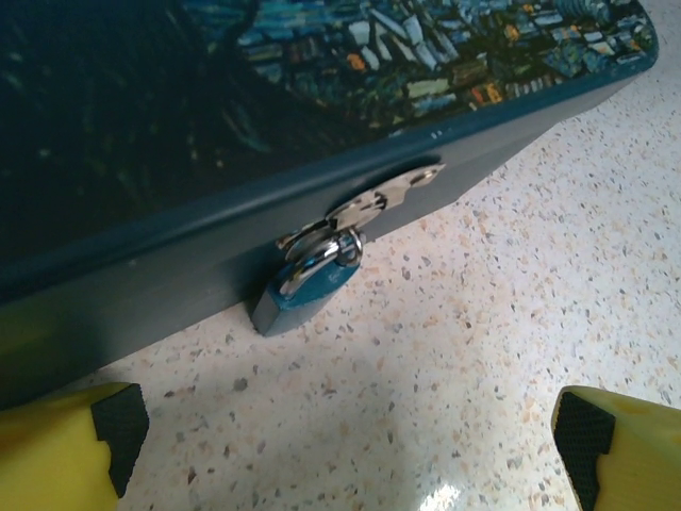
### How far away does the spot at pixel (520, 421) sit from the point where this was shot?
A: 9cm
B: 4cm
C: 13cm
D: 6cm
C: 13cm

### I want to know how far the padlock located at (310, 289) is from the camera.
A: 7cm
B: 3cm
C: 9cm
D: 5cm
C: 9cm

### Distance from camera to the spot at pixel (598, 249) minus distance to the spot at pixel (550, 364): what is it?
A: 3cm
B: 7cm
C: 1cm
A: 3cm

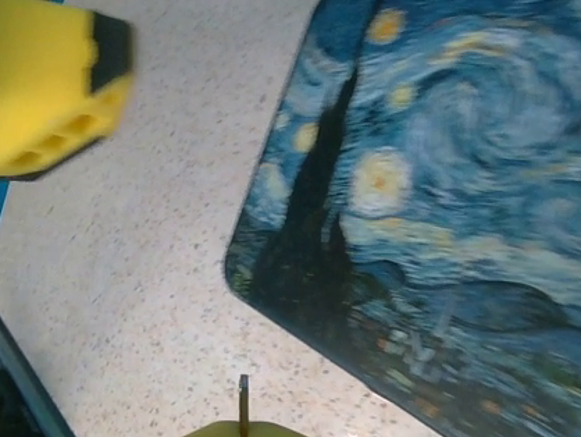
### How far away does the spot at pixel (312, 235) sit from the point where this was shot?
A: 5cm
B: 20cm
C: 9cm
B: 20cm

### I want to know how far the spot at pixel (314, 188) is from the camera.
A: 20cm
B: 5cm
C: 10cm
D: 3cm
A: 20cm

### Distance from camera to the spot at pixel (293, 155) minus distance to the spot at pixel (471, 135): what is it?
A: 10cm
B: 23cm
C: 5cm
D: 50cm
C: 5cm

